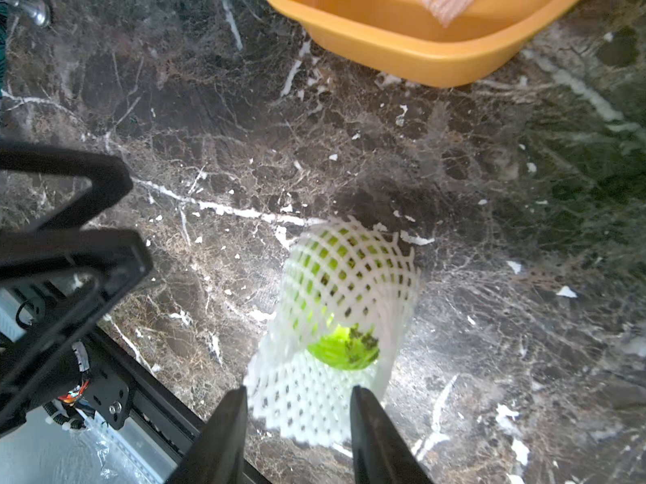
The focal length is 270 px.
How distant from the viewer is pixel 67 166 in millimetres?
99

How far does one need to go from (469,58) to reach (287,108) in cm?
13.1

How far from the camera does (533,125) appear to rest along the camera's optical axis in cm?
17.0

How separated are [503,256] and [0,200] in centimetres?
61.7

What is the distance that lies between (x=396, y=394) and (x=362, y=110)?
19.3cm

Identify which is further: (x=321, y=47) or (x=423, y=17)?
(x=321, y=47)

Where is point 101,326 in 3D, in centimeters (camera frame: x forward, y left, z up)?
(30.7, 27.5, -9.8)

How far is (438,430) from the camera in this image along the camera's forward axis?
0.199 m

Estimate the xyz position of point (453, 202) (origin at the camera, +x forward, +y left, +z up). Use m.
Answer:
(0.185, -0.082, 0.023)

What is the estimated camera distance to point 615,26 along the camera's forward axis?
15.7 cm

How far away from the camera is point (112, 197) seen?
0.115 metres

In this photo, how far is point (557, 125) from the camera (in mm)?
167

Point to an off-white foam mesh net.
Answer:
(352, 268)

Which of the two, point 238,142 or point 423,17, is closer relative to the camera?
point 423,17

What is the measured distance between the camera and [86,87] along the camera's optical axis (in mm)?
279

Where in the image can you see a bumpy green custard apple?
[344,350]

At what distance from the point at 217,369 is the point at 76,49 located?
360mm

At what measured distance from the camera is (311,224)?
21.4cm

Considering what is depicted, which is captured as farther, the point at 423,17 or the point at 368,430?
the point at 423,17
